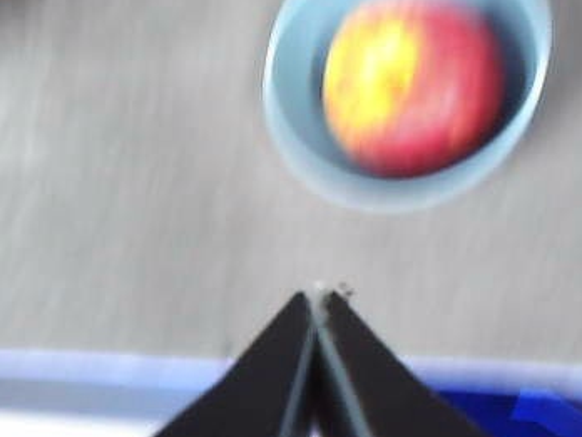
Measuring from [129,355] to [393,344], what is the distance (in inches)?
5.69

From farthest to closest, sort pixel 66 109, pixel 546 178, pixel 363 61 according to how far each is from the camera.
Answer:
1. pixel 66 109
2. pixel 546 178
3. pixel 363 61

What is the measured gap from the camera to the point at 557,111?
0.326 meters

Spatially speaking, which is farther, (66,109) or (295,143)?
(66,109)

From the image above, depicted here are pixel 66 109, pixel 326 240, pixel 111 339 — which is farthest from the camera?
pixel 66 109

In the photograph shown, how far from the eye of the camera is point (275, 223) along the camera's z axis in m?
0.377

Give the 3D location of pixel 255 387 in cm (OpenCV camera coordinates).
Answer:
(-0.4, 2.1, 9.5)

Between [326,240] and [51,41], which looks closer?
[326,240]

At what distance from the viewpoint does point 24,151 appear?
18.01 inches

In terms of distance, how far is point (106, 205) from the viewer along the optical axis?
1.394 ft

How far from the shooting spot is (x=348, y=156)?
33.2 cm

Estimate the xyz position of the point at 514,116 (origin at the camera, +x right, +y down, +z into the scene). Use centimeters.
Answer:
(8.8, -4.0, 29.3)

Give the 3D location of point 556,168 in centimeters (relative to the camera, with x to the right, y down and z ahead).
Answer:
(11.5, -2.2, 32.3)

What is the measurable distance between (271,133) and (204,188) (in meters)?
0.047

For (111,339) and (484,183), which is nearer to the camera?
(484,183)

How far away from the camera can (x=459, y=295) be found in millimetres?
333

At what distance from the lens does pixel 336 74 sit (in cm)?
30.5

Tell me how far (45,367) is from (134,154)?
0.126 m

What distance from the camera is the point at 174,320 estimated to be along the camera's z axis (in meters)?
0.394

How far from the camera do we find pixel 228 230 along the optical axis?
0.388m

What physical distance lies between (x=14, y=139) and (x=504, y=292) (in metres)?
0.305

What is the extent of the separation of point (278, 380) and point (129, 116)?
13.86 inches

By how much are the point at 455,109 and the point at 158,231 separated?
0.189m
